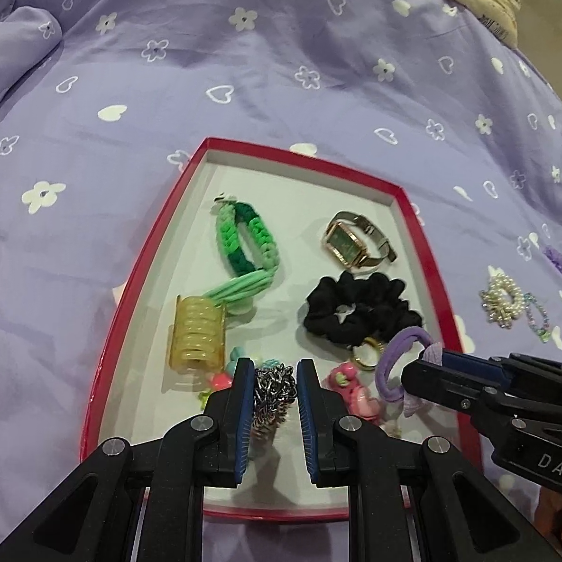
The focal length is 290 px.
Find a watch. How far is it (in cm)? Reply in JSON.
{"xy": [339, 239], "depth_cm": 22.6}
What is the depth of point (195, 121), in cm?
29.1
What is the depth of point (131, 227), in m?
0.196
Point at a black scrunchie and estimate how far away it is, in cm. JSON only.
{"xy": [381, 314], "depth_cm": 18.3}
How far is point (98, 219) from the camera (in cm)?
19.1
